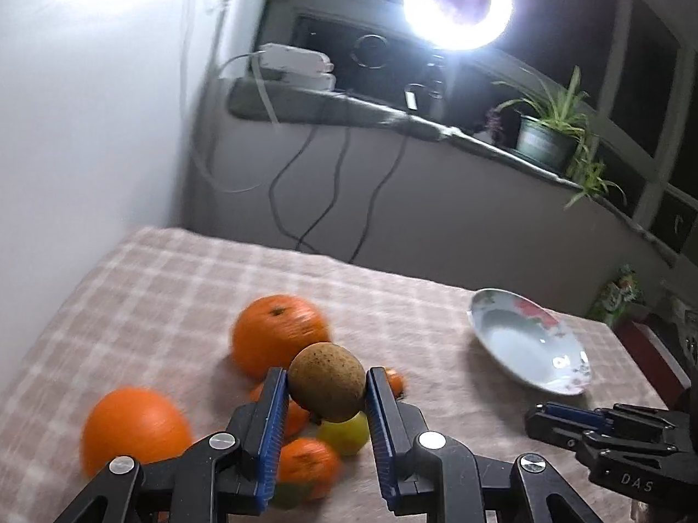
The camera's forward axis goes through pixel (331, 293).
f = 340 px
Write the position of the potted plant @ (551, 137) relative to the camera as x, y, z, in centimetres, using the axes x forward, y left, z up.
[60.2, -52.6, 36.2]

